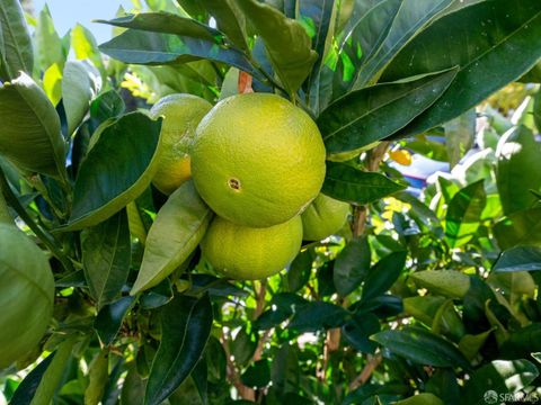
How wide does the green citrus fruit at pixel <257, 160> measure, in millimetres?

72 mm

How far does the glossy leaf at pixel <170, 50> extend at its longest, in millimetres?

96 mm

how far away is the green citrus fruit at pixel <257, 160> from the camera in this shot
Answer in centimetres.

41.6 cm

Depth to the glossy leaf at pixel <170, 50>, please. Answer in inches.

18.4 in

